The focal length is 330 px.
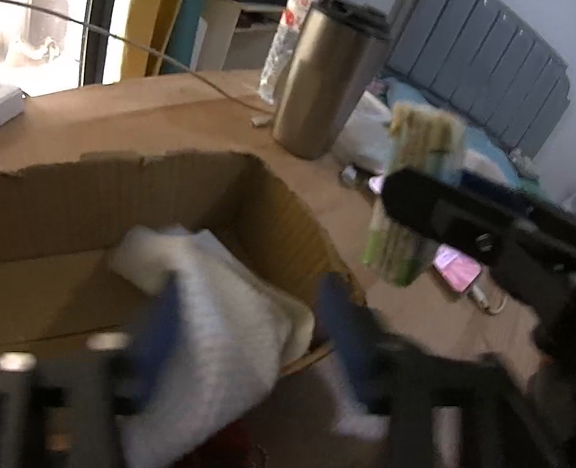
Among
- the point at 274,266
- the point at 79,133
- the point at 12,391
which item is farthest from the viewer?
the point at 79,133

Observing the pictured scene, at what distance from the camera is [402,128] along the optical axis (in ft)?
0.334

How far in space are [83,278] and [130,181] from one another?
6.8 cm

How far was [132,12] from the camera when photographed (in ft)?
2.097

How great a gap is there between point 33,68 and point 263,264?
6.387ft

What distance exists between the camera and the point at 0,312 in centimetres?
13.0

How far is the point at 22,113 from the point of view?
0.765 feet

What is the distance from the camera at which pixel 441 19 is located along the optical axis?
1541 mm

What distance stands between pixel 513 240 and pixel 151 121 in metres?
0.324

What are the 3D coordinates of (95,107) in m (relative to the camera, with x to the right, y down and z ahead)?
(-0.201, -0.130, 0.284)

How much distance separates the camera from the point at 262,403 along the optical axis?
0.570ft

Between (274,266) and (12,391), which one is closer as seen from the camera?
(12,391)

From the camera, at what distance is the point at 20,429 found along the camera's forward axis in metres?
0.041

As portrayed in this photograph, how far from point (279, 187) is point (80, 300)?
0.456 ft

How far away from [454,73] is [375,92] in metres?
0.705

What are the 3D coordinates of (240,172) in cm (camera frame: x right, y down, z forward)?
(-3.1, -4.0, 21.0)

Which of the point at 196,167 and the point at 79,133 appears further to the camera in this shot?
the point at 79,133

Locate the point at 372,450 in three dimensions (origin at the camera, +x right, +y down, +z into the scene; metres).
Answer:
(0.058, 0.141, 0.176)

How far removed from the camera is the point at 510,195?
0.125 metres

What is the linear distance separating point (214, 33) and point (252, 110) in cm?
85.6

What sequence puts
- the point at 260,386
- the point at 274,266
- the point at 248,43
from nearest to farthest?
the point at 260,386 → the point at 274,266 → the point at 248,43

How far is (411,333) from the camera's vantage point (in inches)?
9.86

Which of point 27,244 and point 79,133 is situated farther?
point 79,133
